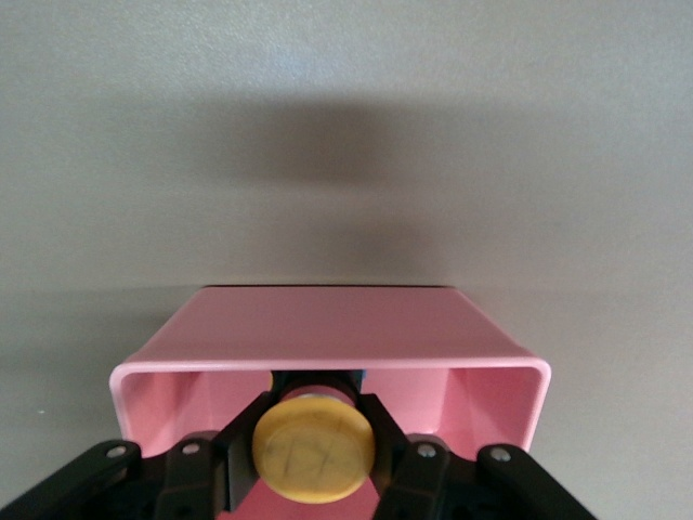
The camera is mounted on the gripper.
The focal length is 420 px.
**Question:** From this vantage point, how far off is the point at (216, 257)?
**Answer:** 19.0 centimeters.

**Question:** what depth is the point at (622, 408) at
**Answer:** 24.8 centimeters.

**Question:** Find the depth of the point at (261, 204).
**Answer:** 18.3 centimeters.

